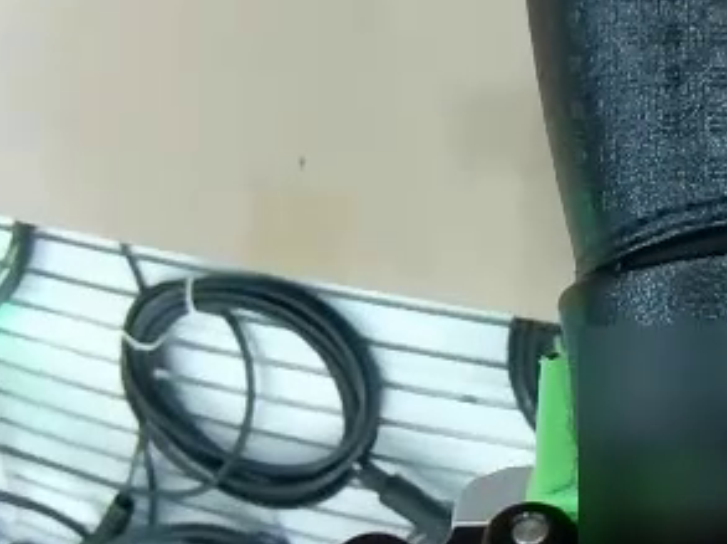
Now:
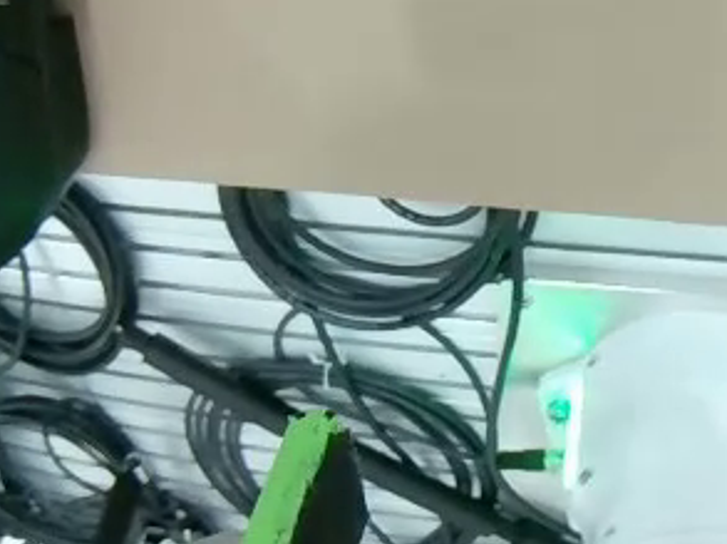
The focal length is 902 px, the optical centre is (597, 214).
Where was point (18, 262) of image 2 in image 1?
[245, 387]
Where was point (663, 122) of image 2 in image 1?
out of view
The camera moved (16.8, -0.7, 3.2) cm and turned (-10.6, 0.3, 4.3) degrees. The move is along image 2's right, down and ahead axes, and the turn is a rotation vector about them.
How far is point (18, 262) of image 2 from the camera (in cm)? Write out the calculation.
In image 1: (245, 387)
Lens distortion: too large to triangulate
Depth by eye ≈ 52.3 cm
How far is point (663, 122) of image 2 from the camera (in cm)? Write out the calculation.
In image 1: out of view, so can't triangulate
Depth by eye ≈ 29.9 cm
